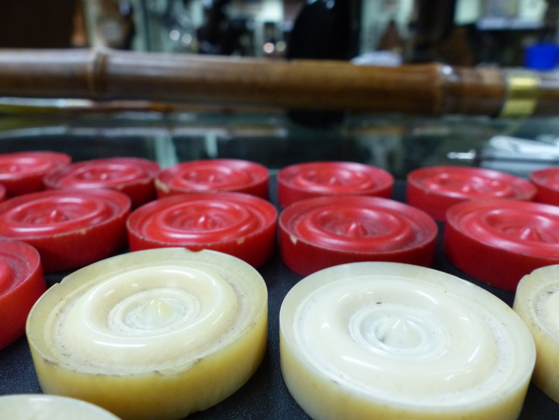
<question>how far is the red disc game piece at (x=353, y=232) from the spot at pixel (x=456, y=174) in real life
Use metres. A rough figure will do.</question>
<answer>0.06</answer>
<question>In this image, which is closer: the spot at pixel (x=488, y=352) or the spot at pixel (x=487, y=278)?</question>
<answer>spot at pixel (x=488, y=352)</answer>
<question>The spot at pixel (x=456, y=174) vs the spot at pixel (x=553, y=273): is the first one farther from the camera? Return a boolean.</question>
<answer>True</answer>
<question>What is the distance between the camera and the red disc game piece at (x=353, y=232) in metres? A rough figure will do.</question>
<answer>0.11</answer>
<question>how far between the spot at pixel (x=487, y=278) and the spot at pixel (x=488, y=352)
Use metres. A rough figure will do.</question>
<answer>0.03</answer>
